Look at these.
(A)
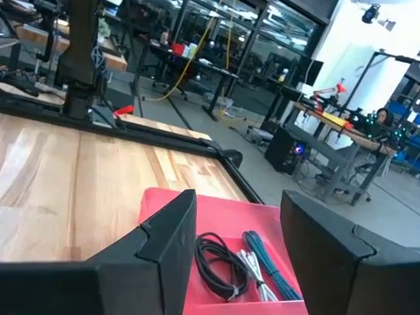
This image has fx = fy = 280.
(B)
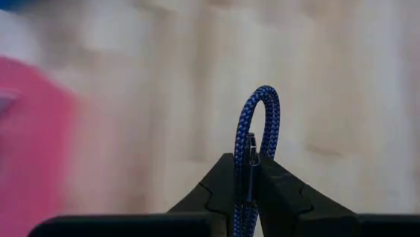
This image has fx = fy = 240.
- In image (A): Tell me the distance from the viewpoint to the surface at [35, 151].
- It's roughly 0.48 metres from the lens.
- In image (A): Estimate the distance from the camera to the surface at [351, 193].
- I'd estimate 3.62 metres.
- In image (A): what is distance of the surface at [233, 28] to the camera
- That's 4.63 metres.
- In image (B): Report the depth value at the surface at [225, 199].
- I'd estimate 0.06 metres.
